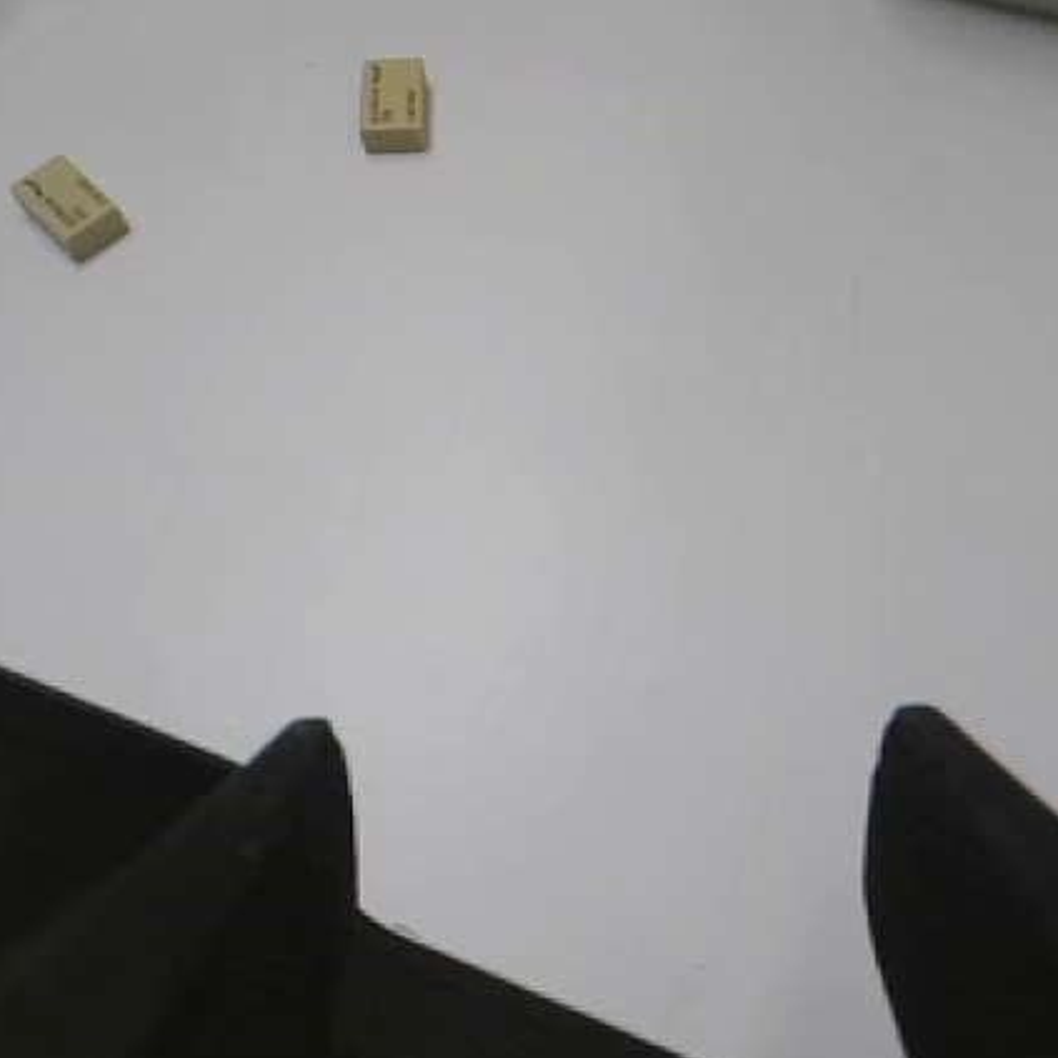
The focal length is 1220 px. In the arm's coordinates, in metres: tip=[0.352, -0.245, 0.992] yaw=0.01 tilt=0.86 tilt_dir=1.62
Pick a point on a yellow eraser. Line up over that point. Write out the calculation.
Yellow eraser: at (56, 193)
Spot straight below the gripper: (638, 998)
Gap right in the picture ≈ -0.184 m
Gap up in the picture ≈ 0.249 m
Picture right, in the arm's axes = (cos(yaw), sin(yaw)) = (cos(0.01), sin(0.01)) = (1.000, 0.010)
Picture up, in the arm's axes = (-sin(yaw), cos(yaw)) = (-0.010, 1.000)
Move = gap right * picture right + gap up * picture up = -0.184 * (1.000, 0.010) + 0.249 * (-0.010, 1.000) = (-0.186, 0.247) m
Target = tip + move = (0.352, -0.245) + (-0.186, 0.247) = (0.166, 0.002) m
Distance to move = sqrt((-0.186)^2 + 0.247^2) = 0.309 m
Lined up before the move (within 0.02 m)? 0.309 >= 0.02, so no
